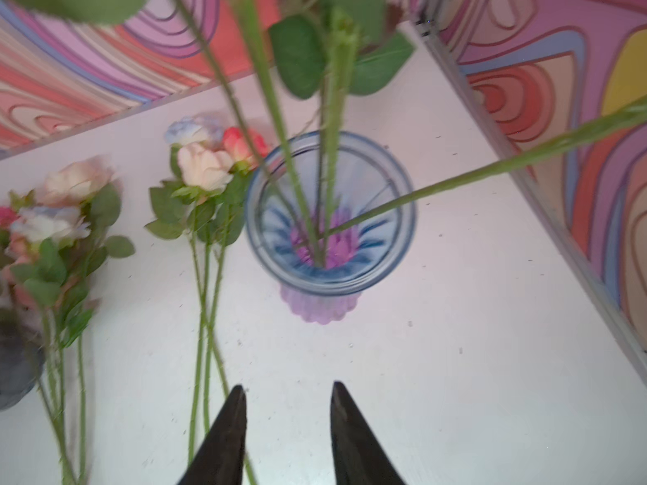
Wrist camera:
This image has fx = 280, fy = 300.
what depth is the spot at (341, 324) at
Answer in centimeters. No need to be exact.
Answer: 36cm
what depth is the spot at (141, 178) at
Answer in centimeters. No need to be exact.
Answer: 41cm
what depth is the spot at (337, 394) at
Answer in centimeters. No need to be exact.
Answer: 9cm
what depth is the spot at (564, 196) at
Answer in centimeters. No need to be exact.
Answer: 44cm
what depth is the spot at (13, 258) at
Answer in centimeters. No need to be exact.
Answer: 33cm
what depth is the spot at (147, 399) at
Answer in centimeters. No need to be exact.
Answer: 32cm
